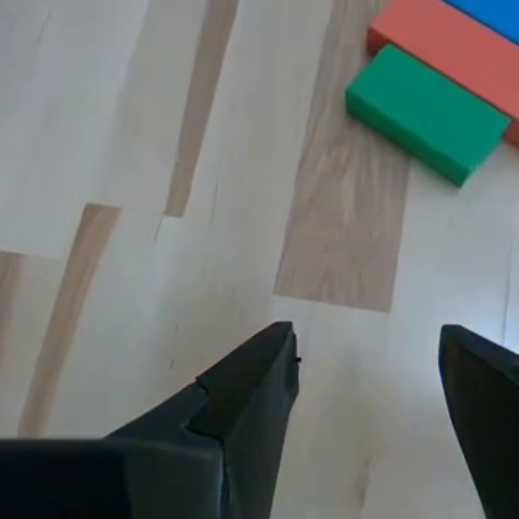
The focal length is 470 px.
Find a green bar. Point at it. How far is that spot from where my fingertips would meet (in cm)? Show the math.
Where the fingertips would meet: at (370, 340), depth ≈ 10.9 cm
Green bar: at (405, 100), depth ≈ 18.5 cm
Ahead = object depth - fingertip depth = 18.5 - 10.9 = 7.6 cm
Right of the fingertips ≈ 2.2 cm
Down from the fingertips ≈ -8.3 cm
Distance = √(ahead² + right² + down²) = √(7.6² + 2.2² + (-8.3)²) = 11.5 cm
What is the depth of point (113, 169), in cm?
20.0
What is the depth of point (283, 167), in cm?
19.6
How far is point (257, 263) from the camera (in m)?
0.187
